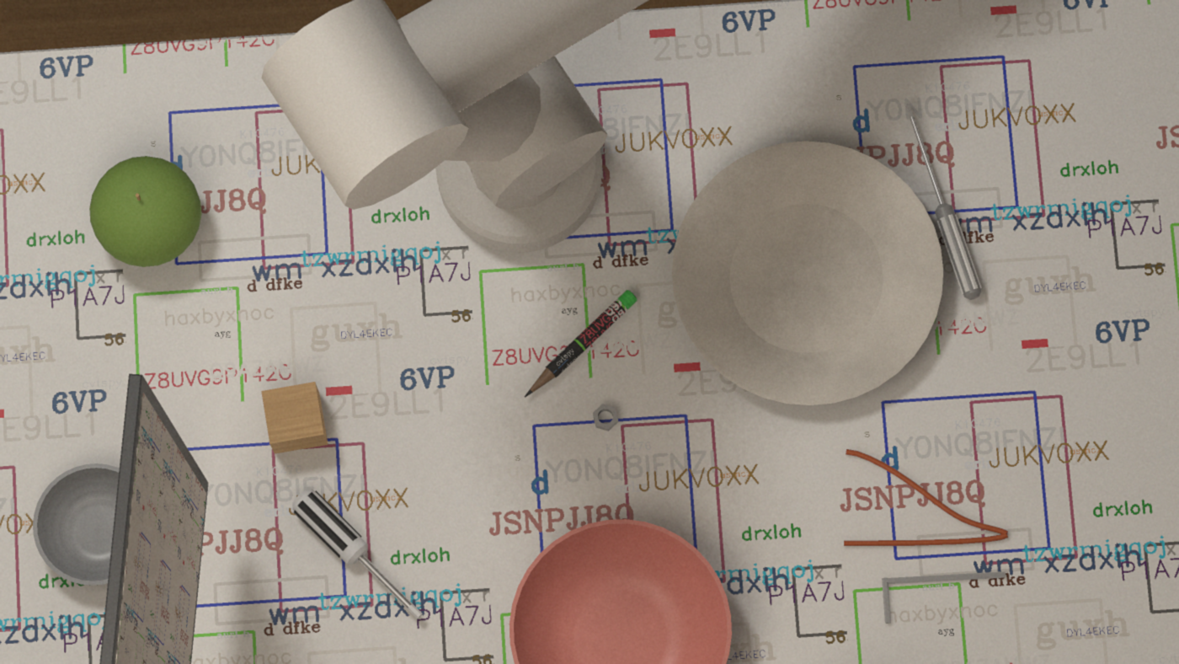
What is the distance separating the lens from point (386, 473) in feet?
8.80

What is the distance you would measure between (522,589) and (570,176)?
29.5 cm

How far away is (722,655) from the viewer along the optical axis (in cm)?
261.2

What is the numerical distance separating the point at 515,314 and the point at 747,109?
8.77 inches

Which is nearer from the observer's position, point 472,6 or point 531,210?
point 472,6

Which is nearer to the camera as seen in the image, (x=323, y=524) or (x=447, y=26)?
(x=447, y=26)

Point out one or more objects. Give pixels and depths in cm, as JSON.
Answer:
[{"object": "pencil", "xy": [584, 340], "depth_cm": 268.9}]

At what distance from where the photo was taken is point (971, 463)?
105.43 inches

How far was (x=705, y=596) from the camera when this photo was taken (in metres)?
2.63

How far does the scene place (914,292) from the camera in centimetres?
269.0

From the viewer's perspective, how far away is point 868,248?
106.60 inches

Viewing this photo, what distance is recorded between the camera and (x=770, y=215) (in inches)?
106.84

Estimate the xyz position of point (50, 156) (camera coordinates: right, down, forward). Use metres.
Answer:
(-0.384, -0.125, 2.733)

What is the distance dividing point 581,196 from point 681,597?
0.29 meters

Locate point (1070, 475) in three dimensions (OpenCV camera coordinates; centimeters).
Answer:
(33.6, 10.0, 267.5)

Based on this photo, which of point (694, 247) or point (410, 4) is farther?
point (410, 4)

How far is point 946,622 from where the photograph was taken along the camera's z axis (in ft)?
8.71

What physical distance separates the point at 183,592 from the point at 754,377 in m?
0.44
